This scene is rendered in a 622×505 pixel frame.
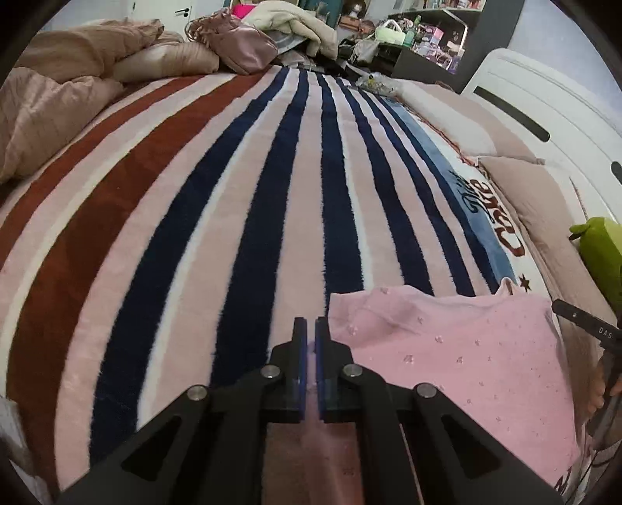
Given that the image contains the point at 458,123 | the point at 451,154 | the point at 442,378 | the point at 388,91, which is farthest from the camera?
the point at 388,91

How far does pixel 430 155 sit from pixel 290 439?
0.534m

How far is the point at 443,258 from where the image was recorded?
229 mm

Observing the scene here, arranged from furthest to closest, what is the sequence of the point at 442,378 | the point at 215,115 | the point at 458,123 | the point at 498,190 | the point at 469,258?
the point at 458,123
the point at 498,190
the point at 215,115
the point at 469,258
the point at 442,378

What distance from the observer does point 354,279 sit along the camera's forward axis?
18.3 cm

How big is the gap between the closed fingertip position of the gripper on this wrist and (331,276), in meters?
0.057

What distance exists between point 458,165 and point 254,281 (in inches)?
21.51

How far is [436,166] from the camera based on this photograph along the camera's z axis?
39.9 centimetres

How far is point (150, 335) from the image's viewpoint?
11.5cm

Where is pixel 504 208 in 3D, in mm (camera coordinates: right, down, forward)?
(432, -122, 388)

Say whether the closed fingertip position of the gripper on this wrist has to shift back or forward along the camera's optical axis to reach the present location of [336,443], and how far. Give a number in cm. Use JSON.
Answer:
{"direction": "back", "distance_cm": 2.7}

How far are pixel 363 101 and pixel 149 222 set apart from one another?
67.4 centimetres

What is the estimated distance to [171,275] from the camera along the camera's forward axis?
14.3cm

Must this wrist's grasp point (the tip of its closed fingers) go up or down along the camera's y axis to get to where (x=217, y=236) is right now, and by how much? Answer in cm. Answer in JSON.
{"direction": "up", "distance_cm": 5.5}

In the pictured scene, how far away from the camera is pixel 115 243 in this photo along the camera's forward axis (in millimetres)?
141

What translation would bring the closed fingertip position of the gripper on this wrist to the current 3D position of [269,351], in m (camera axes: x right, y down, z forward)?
(-0.023, 0.018, 0.003)

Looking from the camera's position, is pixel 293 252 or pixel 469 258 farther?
pixel 469 258

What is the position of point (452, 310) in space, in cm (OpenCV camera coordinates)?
(12.5, 4.2, 18.0)

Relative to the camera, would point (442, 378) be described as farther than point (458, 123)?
No

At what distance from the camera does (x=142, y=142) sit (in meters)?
0.224

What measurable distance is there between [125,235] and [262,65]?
0.707m

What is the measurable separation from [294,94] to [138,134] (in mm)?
384

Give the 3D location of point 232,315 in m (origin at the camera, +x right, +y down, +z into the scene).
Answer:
(-0.048, 0.033, 0.141)

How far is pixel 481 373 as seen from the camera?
0.144m

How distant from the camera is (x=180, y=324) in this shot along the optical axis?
0.126 m

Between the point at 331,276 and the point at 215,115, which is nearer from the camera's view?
the point at 331,276

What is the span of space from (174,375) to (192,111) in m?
0.391
